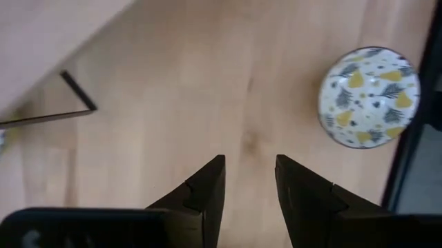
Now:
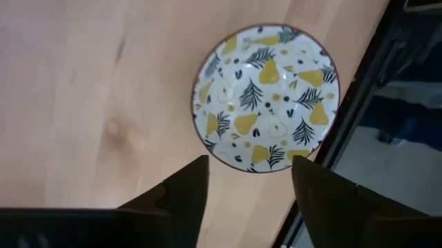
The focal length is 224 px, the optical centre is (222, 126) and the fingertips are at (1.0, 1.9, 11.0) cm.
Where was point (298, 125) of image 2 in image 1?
[386, 111]
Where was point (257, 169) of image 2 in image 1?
[367, 146]
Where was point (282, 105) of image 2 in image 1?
[368, 100]
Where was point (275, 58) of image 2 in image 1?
[360, 69]
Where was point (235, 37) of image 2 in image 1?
[339, 62]
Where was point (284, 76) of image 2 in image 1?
[368, 79]
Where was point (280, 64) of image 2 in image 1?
[364, 71]
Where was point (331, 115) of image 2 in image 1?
[413, 98]
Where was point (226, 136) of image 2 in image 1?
[335, 128]
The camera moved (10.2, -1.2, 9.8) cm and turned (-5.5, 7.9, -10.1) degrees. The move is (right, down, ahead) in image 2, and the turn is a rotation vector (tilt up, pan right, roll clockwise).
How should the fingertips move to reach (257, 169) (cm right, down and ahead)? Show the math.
Match in image 1: (367, 146)
Lens distortion: small
With the camera's turn undone = (367, 146) rotated by (5.5, -7.9, 10.1) degrees = (322, 144)
Parallax in x = 322 - 257 = 65 px
Pixels from centre = 322 - 222 = 100 px
Depth = (focal length · move right - pixels from centre · move ahead) / parallax = (224 · 10.2 - 100 · 9.8) / 65 = (2284.8 - 980) / 65 = 1304.8 / 65 = 20.1 cm
Right of the camera = (x - centre x) · depth / focal length = (257 - 222) · 20.1 / 224 = 3.1 cm
Down from the camera = (y - centre y) · depth / focal length = (169 - 126) · 20.1 / 224 = 3.9 cm
From the fingertips = (right, down, depth) - fingertips = (3.1, 3.9, 20.1) - (1.0, 1.9, 11.0) = (2.1, 2.0, 9.1) cm
If I closed now, would that point be between the fingertips? no
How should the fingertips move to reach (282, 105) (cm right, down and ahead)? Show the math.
Match in image 1: (368, 100)
Lens distortion: small
With the camera's turn undone = (368, 100) rotated by (5.5, -7.9, 10.1) degrees = (333, 103)
Parallax in x = 333 - 282 = 51 px
Pixels from centre = 333 - 222 = 111 px
Depth = (focal length · move right - pixels from centre · move ahead) / parallax = (224 · 10.2 - 111 · 9.8) / 51 = (2284.8 - 1087.8) / 51 = 1197 / 51 = 23.5 cm
Right of the camera = (x - centre x) · depth / focal length = (282 - 222) · 23.5 / 224 = 6.3 cm
Down from the camera = (y - centre y) · depth / focal length = (105 - 126) · 23.5 / 224 = -2.2 cm
From the fingertips = (right, down, depth) - fingertips = (6.3, -2.2, 23.5) - (1.0, 1.9, 11.0) = (5.3, -4.1, 12.5) cm
If I closed now, would that point be between the fingertips? no
